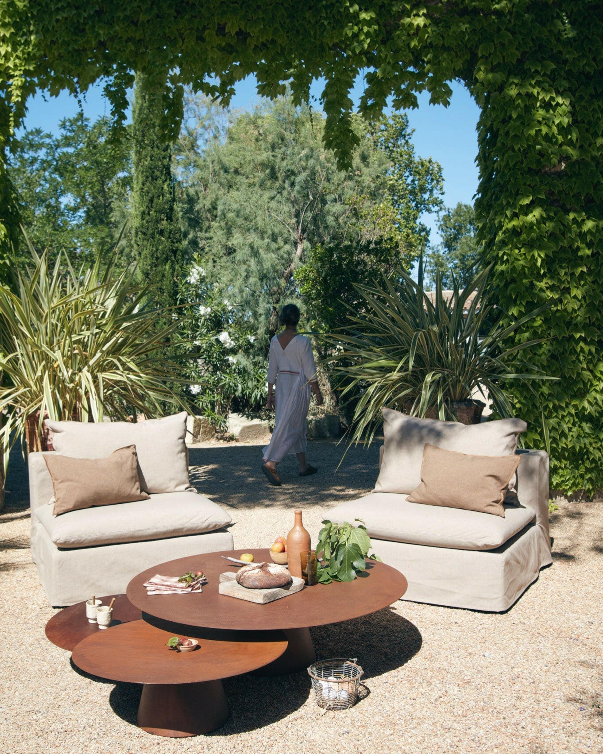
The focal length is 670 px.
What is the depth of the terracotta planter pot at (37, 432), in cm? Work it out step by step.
Edge pixels: (38, 410), (43, 451)
True size ≈ 29.4 cm
Apparent size = √((43 - 38)² + (451 - 410)²) = 41 px
Distance = focal length · true size / apparent size = 670 · 29.4 / 41 = 480.4 cm
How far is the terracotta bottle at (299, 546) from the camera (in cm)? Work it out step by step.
Edge pixels: (298, 509), (298, 577)
True size ≈ 27.4 cm
Apparent size = 577 - 509 = 68 px
Distance = focal length · true size / apparent size = 670 · 27.4 / 68 = 270.0 cm
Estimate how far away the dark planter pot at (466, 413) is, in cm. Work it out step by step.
Edge pixels: (451, 405), (485, 405)
True size ≈ 25.7 cm
Apparent size = 485 - 451 = 34 px
Distance = focal length · true size / apparent size = 670 · 25.7 / 34 = 506.4 cm
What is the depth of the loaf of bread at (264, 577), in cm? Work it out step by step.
Edge pixels: (235, 578), (291, 575)
True size ≈ 21.7 cm
Apparent size = √((291 - 235)² + (578 - 575)²) = 56 px
Distance = focal length · true size / apparent size = 670 · 21.7 / 56 = 259.6 cm
